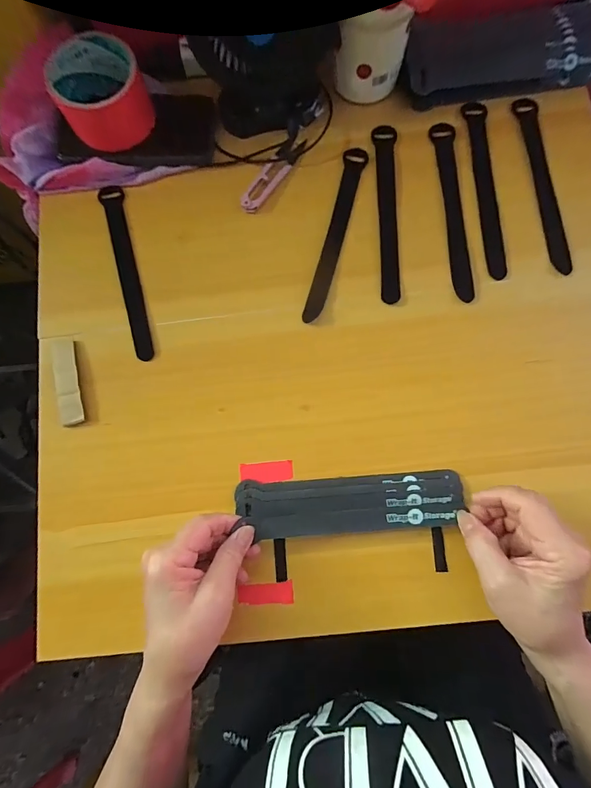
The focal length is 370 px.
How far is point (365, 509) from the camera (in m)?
0.32
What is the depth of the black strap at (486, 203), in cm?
37.0
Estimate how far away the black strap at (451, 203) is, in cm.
36.7
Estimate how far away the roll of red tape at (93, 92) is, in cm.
36.4
